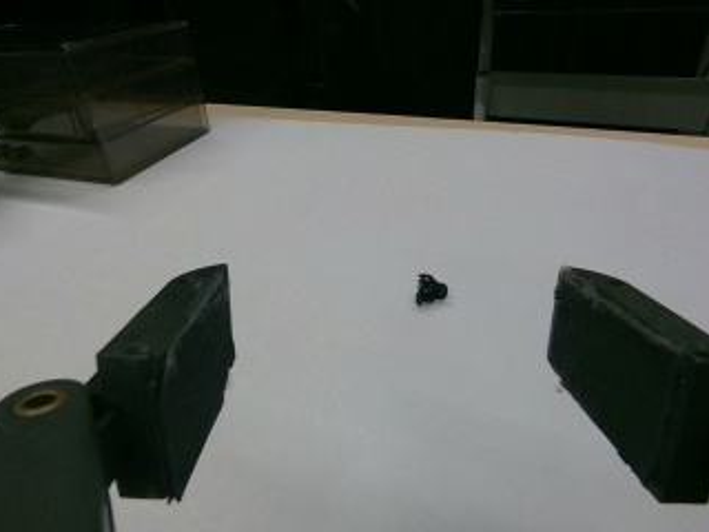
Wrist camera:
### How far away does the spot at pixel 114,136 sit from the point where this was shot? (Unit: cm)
37.3

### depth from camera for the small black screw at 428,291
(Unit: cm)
23.3

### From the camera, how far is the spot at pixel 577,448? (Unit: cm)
16.7

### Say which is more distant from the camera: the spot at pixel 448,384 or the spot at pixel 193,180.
spot at pixel 193,180

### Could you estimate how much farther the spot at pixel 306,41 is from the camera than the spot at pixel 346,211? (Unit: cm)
145.2

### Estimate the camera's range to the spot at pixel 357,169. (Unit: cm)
37.5

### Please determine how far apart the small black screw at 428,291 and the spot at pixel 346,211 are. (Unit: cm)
10.7

